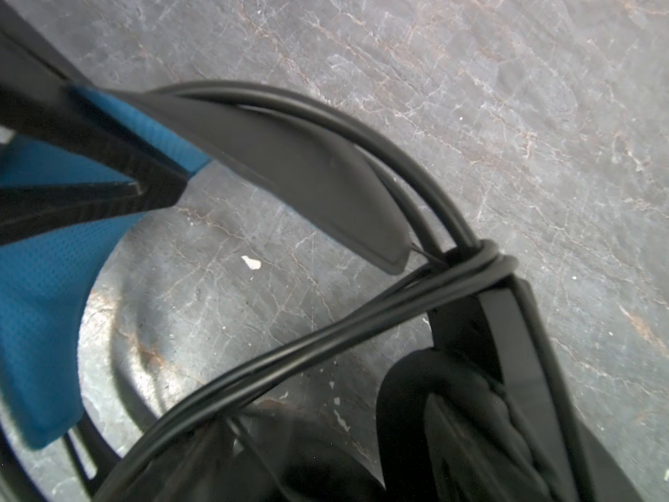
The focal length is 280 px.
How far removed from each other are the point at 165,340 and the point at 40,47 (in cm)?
12.1

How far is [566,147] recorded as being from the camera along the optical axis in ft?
0.74

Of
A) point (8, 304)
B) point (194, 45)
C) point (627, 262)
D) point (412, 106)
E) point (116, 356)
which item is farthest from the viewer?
point (627, 262)

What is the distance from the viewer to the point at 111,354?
0.459 feet

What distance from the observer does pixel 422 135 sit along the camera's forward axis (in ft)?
0.65

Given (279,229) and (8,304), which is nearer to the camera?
(8,304)

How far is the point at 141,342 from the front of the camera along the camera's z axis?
143 mm

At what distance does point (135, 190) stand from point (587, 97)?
1.079 feet

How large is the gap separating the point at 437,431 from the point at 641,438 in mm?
235

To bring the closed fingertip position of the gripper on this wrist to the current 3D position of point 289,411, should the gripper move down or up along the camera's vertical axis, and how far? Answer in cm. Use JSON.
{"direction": "down", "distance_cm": 3.3}

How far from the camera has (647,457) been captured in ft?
0.67

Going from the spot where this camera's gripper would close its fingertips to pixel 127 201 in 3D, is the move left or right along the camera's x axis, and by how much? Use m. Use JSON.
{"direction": "left", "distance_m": 0.069}

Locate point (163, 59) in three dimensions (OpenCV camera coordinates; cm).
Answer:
(-10.2, -10.7, 16.4)

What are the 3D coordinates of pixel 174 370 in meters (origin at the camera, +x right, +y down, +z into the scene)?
(-0.083, 0.058, 0.145)

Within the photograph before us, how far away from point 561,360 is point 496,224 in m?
0.10

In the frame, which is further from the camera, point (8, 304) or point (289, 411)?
point (289, 411)

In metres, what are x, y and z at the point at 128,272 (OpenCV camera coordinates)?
(-0.109, 0.011, 0.146)

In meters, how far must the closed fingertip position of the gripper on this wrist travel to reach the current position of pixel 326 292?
0.08

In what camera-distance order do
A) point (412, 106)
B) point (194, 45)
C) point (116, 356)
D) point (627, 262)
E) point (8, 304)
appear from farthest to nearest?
point (627, 262)
point (412, 106)
point (194, 45)
point (116, 356)
point (8, 304)

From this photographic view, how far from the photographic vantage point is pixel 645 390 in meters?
0.21

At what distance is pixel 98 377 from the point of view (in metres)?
0.14

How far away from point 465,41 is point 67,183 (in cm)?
26.0

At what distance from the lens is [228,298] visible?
15.5 cm

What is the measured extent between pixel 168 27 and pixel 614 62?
1.169 ft

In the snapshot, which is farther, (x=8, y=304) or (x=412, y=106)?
(x=412, y=106)

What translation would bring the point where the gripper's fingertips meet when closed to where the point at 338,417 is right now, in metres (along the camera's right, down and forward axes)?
(0.005, 0.039, 0.066)

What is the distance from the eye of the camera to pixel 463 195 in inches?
7.78
